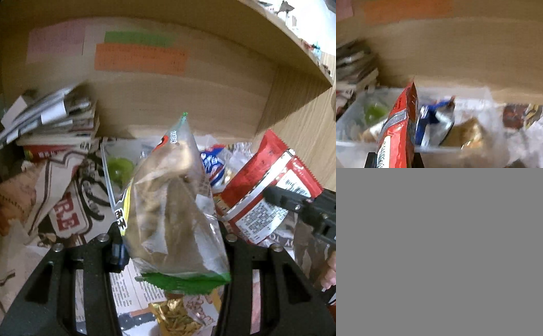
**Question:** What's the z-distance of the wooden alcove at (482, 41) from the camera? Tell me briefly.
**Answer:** 36.1cm from the camera.

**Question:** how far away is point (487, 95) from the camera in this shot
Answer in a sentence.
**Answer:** Point (487, 95) sits about 31.3cm away.

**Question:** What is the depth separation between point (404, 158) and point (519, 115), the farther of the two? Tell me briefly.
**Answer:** Looks like 28.7cm.

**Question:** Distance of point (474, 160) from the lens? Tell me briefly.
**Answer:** Somewhere near 19.7cm.

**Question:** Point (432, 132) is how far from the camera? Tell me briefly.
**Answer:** Estimated at 19.9cm.

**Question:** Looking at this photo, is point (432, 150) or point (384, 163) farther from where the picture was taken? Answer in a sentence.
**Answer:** I'd go with point (432, 150).

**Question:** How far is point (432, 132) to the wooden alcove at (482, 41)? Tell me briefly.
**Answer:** Straight line: 24.1cm.

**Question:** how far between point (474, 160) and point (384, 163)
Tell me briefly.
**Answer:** Looks like 14.8cm.

